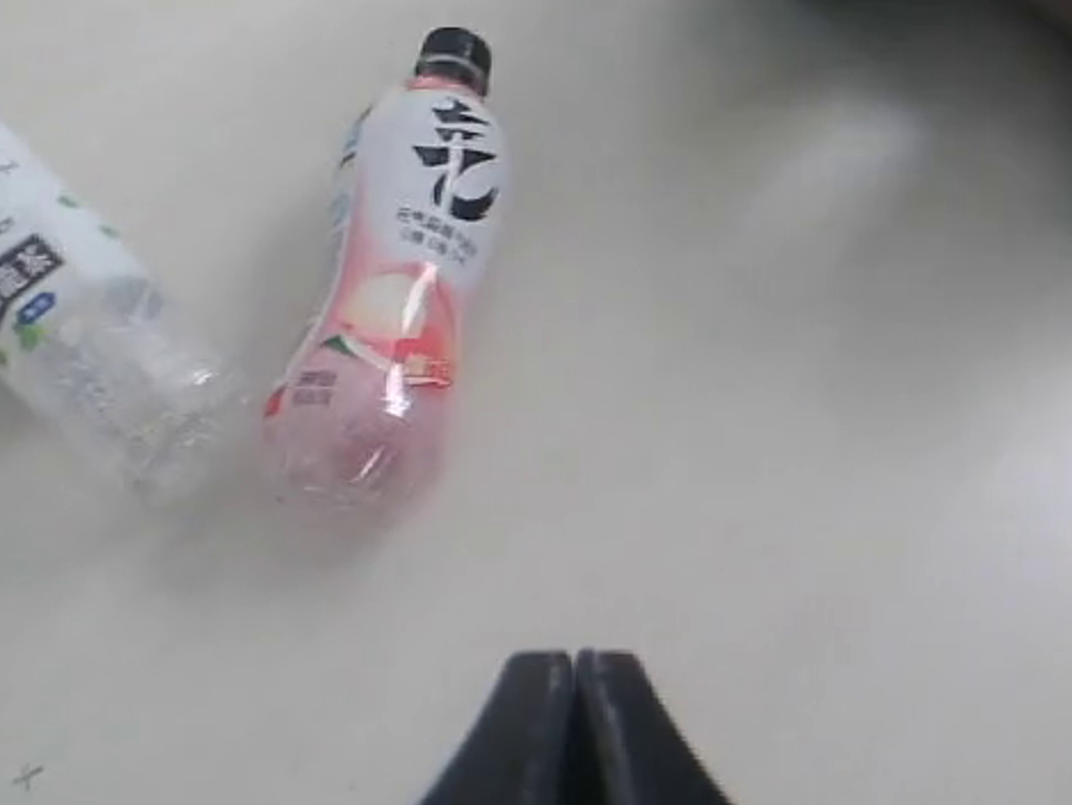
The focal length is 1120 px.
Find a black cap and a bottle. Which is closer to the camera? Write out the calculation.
Black cap: at (453, 51), depth: about 46.1 cm
Bottle: at (357, 410), depth: about 37.8 cm
Depths: 37.8 < 46.1
Closer to the camera: bottle
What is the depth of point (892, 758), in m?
0.432
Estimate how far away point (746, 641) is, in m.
0.439
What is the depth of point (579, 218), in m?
0.501
